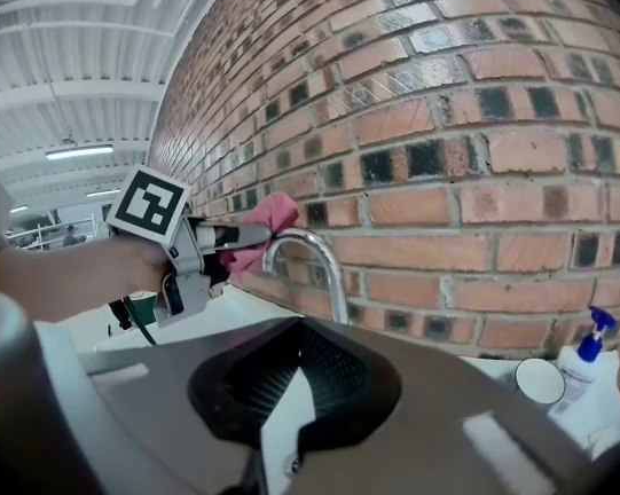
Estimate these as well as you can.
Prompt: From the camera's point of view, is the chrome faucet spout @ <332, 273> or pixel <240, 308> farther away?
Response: pixel <240, 308>

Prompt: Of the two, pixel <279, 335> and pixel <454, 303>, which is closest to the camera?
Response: pixel <279, 335>

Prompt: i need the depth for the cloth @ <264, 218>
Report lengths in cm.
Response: 24.4

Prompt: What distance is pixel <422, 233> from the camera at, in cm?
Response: 21.4

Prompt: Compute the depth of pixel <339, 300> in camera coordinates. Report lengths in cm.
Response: 23.6

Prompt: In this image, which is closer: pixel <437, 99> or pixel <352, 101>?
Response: pixel <437, 99>

